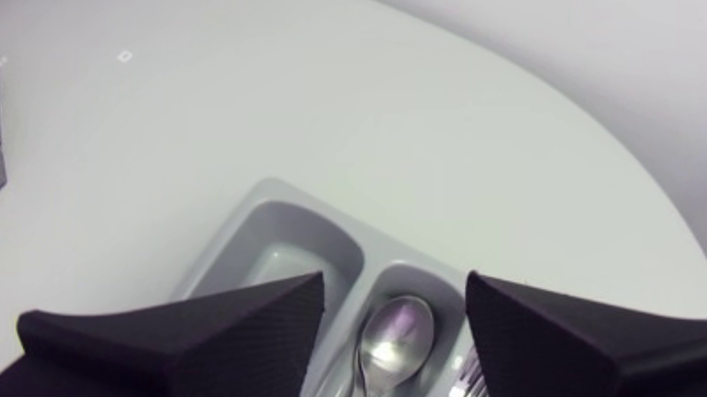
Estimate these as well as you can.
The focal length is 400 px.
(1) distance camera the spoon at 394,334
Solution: roughly 9.3 inches
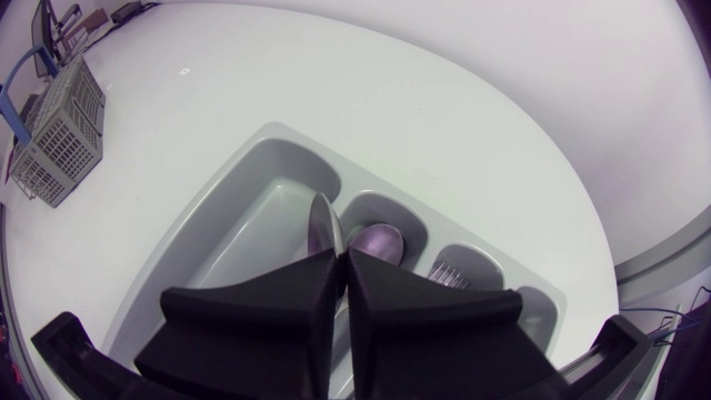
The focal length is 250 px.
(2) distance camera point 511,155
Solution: roughly 10.5 inches
